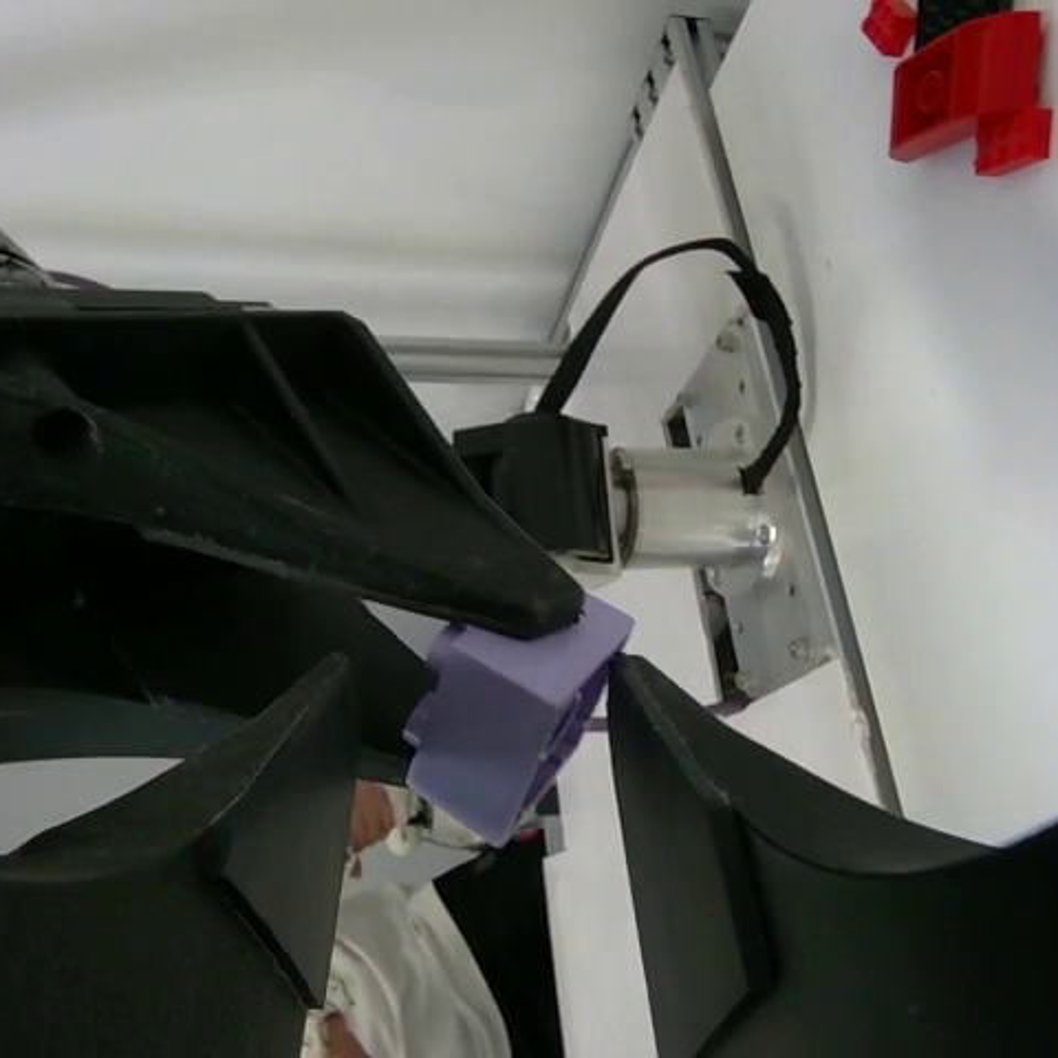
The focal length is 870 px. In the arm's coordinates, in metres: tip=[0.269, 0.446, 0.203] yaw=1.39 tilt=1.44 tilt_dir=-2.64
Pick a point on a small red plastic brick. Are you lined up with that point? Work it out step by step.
Small red plastic brick: at (1010, 142)
Spot straight below the gripper: right of the picture
Offset right in the picture ≈ -0.100 m
Offset up in the picture ≈ 0.161 m
Picture right, in the arm's axes = (cos(yaw), sin(yaw)) = (cos(1.39), sin(1.39)) = (0.180, 0.984)
Picture up, in the arm's axes = (-sin(yaw), cos(yaw)) = (-0.984, 0.180)
Move = offset right · picture right + offset up · picture up = -0.100 · (0.180, 0.984) + 0.161 · (-0.984, 0.180) = (-0.176, -0.069) m
Goal = tip + move = (0.269, 0.446) + (-0.176, -0.069) = (0.093, 0.377) m
Distance to move = √((-0.176)² + (-0.069)²) = 0.189 m
Lined up (within 0.02 m)? 0.189 ≥ 0.02, so no
